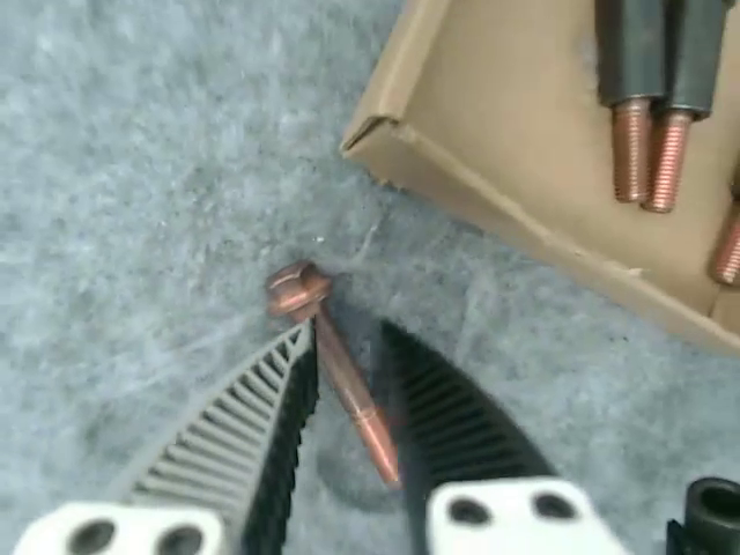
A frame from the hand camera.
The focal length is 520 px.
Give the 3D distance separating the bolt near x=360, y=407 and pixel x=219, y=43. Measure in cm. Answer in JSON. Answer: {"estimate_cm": 10.7}
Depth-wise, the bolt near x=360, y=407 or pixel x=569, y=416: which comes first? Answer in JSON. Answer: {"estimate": "bolt near x=360, y=407"}
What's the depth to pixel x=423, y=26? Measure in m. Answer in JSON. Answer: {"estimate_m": 0.109}
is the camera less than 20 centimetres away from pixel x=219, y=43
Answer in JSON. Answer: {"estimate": true}
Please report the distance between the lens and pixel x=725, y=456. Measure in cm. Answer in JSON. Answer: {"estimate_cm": 18.5}
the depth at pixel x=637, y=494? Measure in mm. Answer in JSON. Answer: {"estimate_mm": 177}
